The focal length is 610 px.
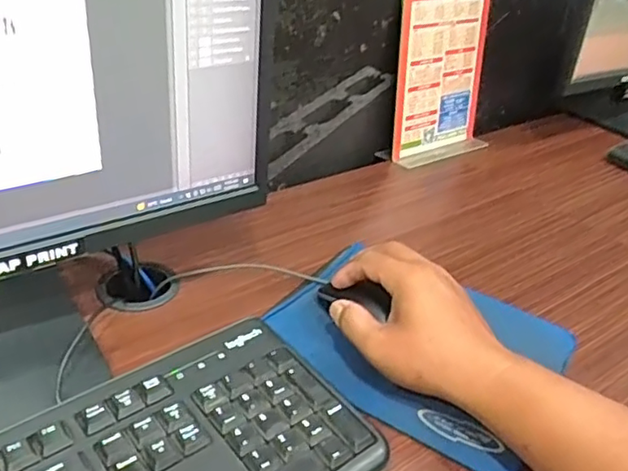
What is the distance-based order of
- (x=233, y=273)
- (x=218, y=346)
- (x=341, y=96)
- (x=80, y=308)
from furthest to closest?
(x=341, y=96) → (x=233, y=273) → (x=80, y=308) → (x=218, y=346)

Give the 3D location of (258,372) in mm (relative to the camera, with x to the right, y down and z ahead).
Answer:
(-37, 91, 410)

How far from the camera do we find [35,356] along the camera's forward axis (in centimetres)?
42.0

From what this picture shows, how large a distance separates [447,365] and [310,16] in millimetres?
390

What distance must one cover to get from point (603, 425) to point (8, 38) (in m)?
0.390

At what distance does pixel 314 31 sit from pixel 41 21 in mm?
340

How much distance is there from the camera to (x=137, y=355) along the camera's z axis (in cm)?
44.0

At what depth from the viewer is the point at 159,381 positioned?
1.296 ft

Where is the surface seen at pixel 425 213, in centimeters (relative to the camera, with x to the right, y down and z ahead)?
(13.9, -2.8, 76.7)

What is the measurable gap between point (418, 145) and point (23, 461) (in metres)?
0.585

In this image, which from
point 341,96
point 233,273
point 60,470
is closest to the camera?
point 60,470

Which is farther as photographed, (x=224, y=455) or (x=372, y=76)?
(x=372, y=76)

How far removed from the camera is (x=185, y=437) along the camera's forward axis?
0.362m

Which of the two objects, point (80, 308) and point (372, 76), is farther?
point (372, 76)

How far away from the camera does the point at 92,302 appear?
1.596 feet

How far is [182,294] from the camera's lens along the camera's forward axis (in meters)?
0.503

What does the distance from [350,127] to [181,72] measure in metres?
0.351

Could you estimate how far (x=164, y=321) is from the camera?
473 mm

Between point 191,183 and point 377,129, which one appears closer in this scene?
point 191,183

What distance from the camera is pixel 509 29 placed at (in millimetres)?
854

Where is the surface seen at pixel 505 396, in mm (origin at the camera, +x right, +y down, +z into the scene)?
(115, 96, 366)

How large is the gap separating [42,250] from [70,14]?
0.152 meters

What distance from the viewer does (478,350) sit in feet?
1.285
